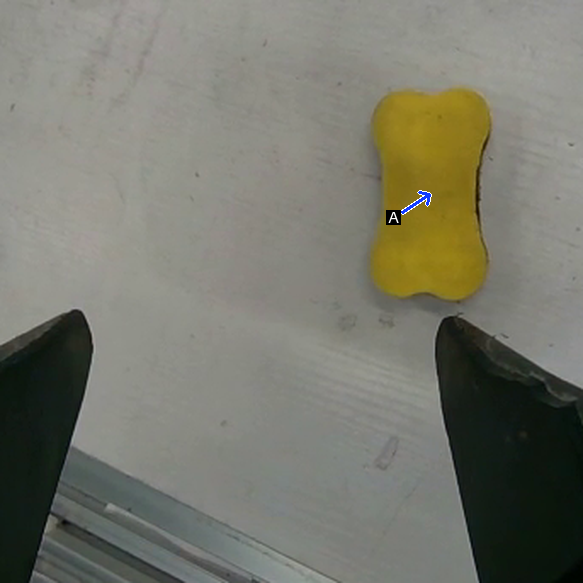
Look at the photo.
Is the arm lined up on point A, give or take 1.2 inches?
no
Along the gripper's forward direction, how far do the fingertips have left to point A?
3 inches in the pointing direction.
